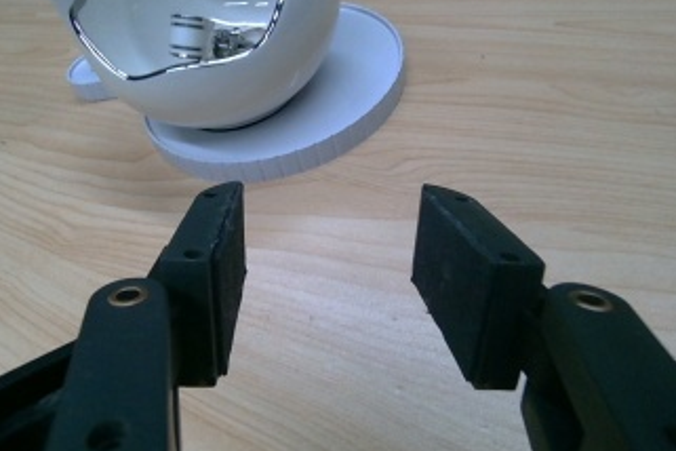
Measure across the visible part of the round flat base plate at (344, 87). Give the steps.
Actual span ≈ 14.7 cm
Opposite edges: (186, 170), (402, 47)
Span in pixels = sqrt((402 - 186)^2 + (170 - 47)^2) = 249 px
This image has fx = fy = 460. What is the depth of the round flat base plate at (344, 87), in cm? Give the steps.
Depth = focal length * actual span / span in pixels = 460 * 14.7 / 249 = 27.2 cm
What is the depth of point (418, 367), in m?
0.165
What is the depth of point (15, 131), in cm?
34.1
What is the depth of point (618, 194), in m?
0.192
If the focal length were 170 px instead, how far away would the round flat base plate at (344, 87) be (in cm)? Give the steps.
Depth = focal length * actual span / span in pixels = 170 * 14.7 / 249 = 10.0 cm
